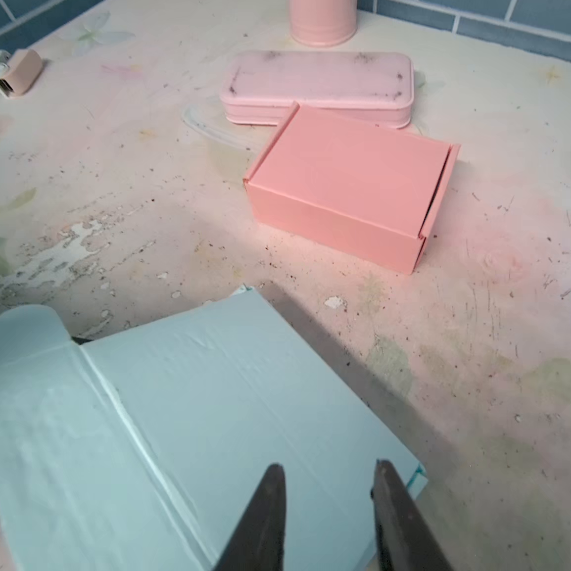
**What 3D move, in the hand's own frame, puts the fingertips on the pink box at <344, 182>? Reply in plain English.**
Estimate: 19 mm right, 37 mm up and 214 mm forward.

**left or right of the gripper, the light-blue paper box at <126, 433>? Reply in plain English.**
left

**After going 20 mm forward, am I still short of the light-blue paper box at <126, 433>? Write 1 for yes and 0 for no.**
1

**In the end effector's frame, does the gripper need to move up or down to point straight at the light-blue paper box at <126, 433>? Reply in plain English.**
In the end effector's frame, pointing straight at the light-blue paper box at <126, 433> requires the gripper to move down.

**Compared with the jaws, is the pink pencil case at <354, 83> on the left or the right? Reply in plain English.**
Right, as far as I can tell.

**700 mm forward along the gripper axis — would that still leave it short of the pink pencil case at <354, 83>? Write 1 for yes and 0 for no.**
0

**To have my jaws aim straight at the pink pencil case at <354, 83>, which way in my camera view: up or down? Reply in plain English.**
The gripper should go up.

